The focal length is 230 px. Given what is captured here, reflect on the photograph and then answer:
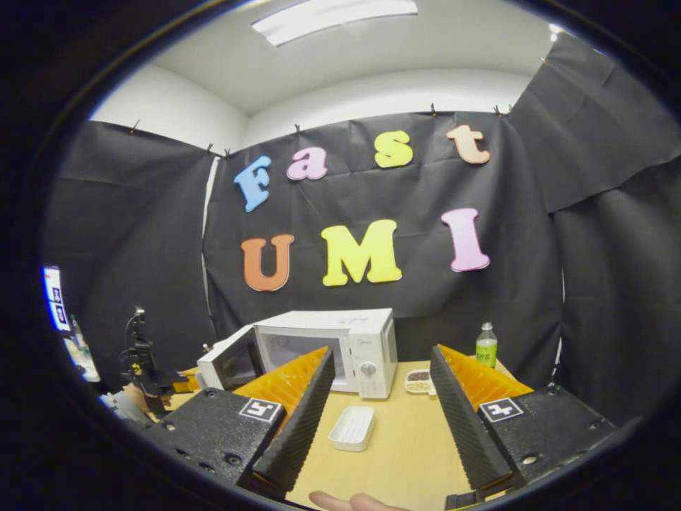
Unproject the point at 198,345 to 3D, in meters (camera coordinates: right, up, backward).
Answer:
(-0.830, -0.558, -1.008)

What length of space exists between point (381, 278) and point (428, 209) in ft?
1.248

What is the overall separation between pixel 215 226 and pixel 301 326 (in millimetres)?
852

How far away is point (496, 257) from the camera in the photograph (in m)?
0.749

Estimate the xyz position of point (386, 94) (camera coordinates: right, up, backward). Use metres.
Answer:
(0.240, 1.187, -1.098)

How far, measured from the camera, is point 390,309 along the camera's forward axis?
79.5cm

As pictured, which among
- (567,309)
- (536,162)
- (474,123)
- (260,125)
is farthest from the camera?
(260,125)

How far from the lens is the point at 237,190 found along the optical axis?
1123 mm

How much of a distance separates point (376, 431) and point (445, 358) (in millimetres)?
453

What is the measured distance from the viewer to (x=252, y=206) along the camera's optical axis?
43.32 inches

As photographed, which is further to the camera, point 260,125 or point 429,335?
point 260,125

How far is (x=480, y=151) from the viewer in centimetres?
81.2

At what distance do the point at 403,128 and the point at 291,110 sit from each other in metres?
0.874

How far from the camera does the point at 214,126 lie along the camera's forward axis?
4.127 ft

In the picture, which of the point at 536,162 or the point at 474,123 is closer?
the point at 536,162

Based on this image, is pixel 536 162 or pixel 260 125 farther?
pixel 260 125

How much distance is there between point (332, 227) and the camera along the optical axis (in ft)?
3.321

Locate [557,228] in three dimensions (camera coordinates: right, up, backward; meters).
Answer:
(0.863, 0.134, -0.597)

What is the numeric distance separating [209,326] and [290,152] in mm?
1133

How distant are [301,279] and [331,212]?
369 mm

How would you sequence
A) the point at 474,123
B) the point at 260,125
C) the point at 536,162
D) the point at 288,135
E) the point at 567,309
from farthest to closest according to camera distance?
the point at 260,125
the point at 288,135
the point at 474,123
the point at 536,162
the point at 567,309

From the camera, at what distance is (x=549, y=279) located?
0.631 m

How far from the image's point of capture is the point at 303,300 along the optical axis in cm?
101.1
